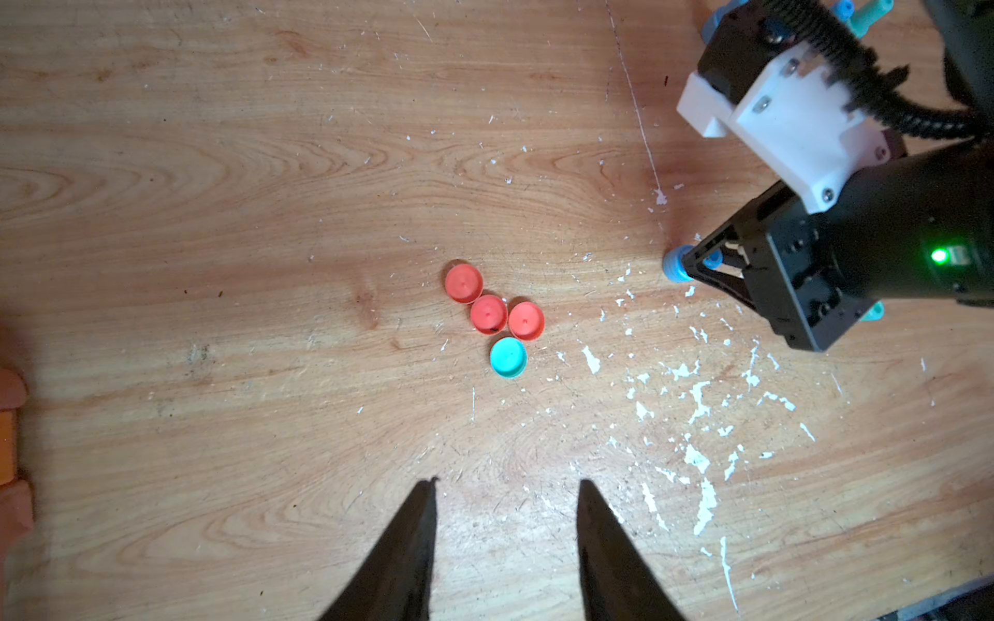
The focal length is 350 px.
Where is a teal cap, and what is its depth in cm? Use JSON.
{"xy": [509, 356], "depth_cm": 24.6}
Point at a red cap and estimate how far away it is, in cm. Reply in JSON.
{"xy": [526, 322], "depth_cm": 25.2}
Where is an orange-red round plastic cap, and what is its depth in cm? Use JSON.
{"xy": [488, 313], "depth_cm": 24.8}
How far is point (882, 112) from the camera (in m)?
0.14
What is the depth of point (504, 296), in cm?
25.5
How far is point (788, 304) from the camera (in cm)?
16.9
